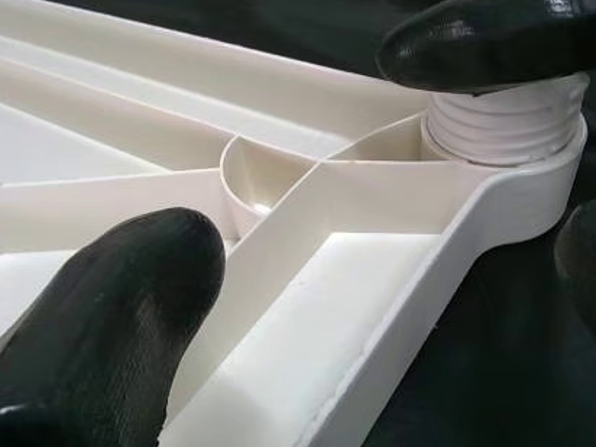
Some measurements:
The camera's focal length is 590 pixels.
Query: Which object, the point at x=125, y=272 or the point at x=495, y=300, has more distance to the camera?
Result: point at x=495, y=300
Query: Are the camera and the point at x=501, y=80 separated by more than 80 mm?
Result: Yes.
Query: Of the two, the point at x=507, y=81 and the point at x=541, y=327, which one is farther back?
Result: point at x=541, y=327
